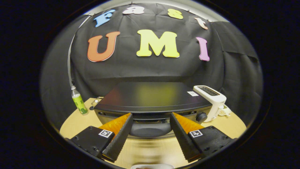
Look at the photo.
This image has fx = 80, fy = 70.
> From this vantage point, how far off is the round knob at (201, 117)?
~15.6 cm.
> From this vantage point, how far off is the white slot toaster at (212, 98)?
~23.5 cm.
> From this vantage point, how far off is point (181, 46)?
~53.2 cm.
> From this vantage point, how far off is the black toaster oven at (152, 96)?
~21.8 cm.
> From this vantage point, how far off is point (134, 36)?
~46.4 cm.
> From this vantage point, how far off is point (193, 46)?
~53.4 cm.
